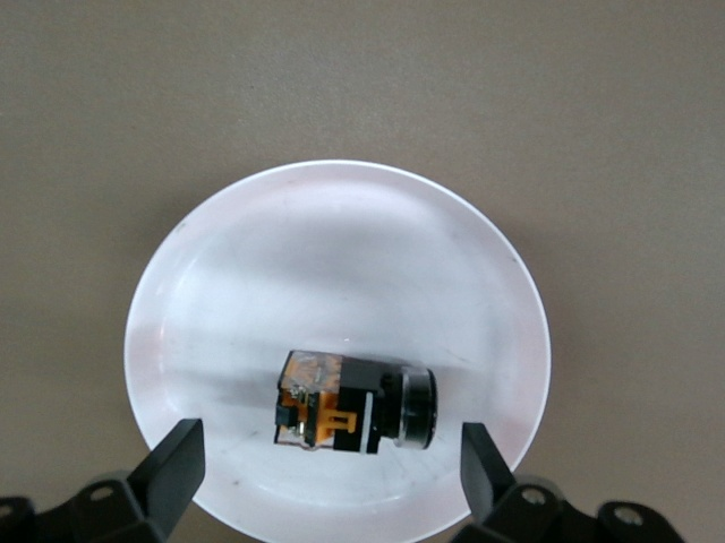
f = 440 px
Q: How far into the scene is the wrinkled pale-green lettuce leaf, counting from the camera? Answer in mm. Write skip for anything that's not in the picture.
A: skip
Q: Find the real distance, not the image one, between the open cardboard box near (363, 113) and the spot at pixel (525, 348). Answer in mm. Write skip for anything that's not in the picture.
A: skip
Q: What is the depth value of the orange switch? Answer in mm. Write skip for anything that's not in the picture.
A: 176
